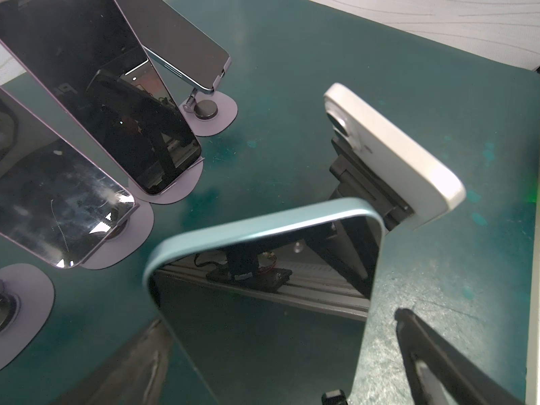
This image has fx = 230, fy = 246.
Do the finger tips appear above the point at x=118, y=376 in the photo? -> Yes.
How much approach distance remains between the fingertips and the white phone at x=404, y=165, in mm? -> 21 mm ahead.
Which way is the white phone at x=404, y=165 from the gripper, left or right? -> The answer is right.
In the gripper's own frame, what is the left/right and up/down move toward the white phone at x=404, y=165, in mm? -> It's 47 mm right and 58 mm up.
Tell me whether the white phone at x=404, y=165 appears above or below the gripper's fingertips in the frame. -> In the frame, the white phone at x=404, y=165 is above the gripper's fingertips.
